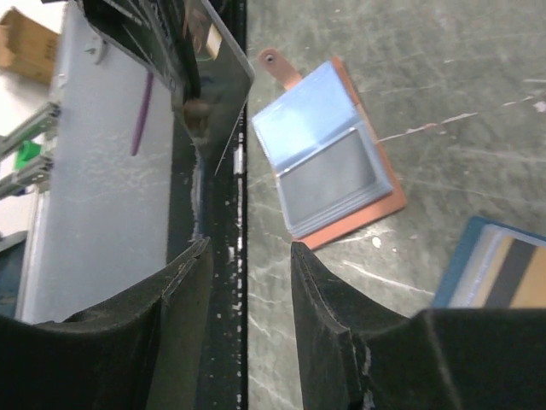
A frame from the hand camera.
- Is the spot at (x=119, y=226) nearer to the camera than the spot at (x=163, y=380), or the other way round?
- The spot at (x=163, y=380)
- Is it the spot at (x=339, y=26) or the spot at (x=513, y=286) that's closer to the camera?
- The spot at (x=513, y=286)
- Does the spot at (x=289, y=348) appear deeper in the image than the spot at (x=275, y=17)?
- Nope
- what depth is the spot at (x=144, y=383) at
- 3 inches
